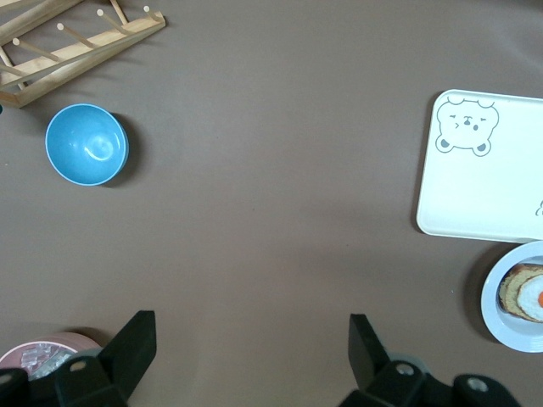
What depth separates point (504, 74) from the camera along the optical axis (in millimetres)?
590

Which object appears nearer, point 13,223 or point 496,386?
point 496,386

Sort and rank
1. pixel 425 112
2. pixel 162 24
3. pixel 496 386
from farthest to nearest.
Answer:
pixel 425 112 → pixel 162 24 → pixel 496 386

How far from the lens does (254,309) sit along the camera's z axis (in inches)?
25.16

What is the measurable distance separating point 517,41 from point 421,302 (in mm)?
509

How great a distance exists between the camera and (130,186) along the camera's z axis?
60.7 centimetres

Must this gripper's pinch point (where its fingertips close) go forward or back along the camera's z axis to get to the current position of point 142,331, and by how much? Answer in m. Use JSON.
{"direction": "back", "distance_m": 0.027}

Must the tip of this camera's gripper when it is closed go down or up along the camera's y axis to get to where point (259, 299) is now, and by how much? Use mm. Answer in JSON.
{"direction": "down", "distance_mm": 117}

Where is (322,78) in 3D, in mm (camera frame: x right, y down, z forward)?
(87, -231, 588)

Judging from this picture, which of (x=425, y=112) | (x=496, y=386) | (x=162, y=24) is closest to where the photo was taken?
(x=496, y=386)

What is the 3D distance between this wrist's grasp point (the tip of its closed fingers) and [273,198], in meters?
0.456

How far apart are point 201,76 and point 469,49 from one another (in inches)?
19.01

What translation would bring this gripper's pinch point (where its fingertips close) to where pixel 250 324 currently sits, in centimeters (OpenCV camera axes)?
(-3.6, 16.7, 47.8)

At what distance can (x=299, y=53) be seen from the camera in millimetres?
582

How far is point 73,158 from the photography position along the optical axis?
22.64 inches

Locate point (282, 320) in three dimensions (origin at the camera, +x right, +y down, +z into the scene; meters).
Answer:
(0.017, 0.221, 0.642)

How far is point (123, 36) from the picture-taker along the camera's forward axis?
543mm

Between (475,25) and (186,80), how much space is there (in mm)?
524

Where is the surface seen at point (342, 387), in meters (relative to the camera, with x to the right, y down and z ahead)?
(0.138, 0.364, 0.661)

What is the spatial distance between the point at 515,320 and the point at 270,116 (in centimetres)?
61.1

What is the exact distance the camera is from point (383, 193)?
0.615 metres

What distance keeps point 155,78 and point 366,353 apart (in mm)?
596

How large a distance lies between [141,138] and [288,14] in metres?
0.343

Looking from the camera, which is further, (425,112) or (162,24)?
(425,112)

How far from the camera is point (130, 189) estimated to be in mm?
608

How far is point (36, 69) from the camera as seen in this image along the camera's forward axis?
525mm
